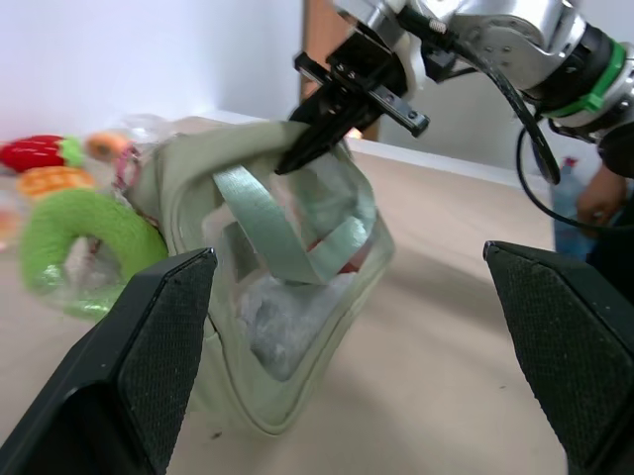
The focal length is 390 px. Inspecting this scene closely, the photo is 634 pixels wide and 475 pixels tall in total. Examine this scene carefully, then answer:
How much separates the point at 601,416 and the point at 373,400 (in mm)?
241

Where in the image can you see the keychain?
(85, 243)

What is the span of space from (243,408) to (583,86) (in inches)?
12.30

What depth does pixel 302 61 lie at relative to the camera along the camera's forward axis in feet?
0.929

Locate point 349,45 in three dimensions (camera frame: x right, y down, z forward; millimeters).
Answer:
(20, -126, 256)

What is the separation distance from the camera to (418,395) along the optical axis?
0.292 metres

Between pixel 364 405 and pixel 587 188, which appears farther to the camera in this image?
pixel 587 188

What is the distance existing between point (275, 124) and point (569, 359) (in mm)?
212

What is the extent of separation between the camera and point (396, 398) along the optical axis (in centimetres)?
28.7

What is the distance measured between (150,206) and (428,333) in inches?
10.21

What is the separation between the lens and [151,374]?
2.55 inches

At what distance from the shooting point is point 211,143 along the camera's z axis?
21.3 centimetres

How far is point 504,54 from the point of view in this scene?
27.2 cm

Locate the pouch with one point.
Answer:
[277, 318]

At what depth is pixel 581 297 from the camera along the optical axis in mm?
67

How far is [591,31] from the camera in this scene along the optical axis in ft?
0.867

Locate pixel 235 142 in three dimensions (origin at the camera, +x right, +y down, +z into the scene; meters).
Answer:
(-0.048, -0.054, 0.223)

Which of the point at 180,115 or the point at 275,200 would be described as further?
the point at 180,115

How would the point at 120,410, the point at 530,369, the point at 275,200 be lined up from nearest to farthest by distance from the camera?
the point at 120,410, the point at 530,369, the point at 275,200
